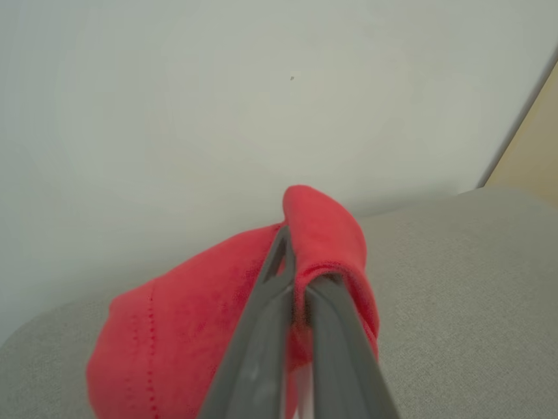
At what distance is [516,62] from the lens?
69.8 centimetres

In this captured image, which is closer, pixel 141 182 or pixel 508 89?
pixel 141 182

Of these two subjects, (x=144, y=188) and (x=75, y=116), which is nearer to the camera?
(x=75, y=116)

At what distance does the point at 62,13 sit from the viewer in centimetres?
31.7

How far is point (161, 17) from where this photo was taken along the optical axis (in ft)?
1.166

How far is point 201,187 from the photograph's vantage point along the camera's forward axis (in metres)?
0.508

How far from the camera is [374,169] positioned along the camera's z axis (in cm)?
68.0

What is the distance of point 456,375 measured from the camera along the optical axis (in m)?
0.290

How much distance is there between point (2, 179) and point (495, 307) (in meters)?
0.615

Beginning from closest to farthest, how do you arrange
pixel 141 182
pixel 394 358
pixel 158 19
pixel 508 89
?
pixel 394 358, pixel 158 19, pixel 141 182, pixel 508 89

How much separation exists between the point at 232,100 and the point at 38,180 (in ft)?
0.831

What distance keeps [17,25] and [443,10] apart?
1.908 feet

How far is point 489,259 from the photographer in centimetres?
45.1

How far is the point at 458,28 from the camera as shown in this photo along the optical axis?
555mm

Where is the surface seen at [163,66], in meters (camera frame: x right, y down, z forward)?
(-0.131, -0.164, 0.385)

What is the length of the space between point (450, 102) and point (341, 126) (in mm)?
295

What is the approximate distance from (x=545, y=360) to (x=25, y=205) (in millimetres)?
651

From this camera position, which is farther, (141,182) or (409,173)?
(409,173)

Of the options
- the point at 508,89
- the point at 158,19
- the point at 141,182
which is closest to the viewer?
the point at 158,19

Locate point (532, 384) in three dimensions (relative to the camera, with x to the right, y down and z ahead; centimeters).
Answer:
(27.7, 19.1, 30.0)

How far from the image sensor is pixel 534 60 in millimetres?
714

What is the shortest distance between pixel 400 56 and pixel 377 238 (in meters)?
0.319

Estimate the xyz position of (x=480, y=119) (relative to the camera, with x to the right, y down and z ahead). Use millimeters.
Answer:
(510, -229, 757)
